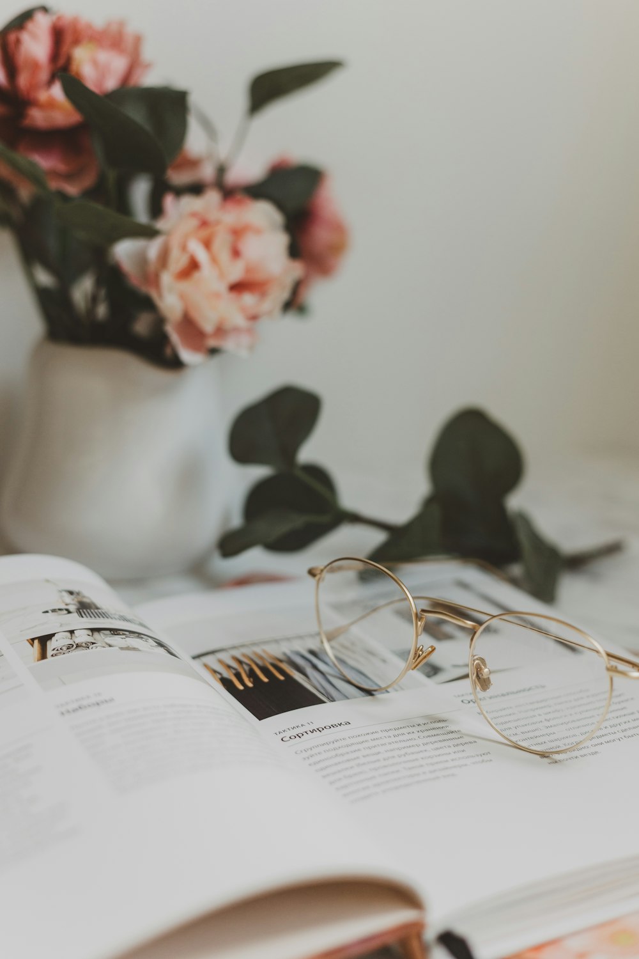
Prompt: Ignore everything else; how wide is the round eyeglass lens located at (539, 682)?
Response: Around 5.0 cm

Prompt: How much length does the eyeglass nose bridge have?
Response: Around 2.0 cm

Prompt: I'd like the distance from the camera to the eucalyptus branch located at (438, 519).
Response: Around 50.3 cm

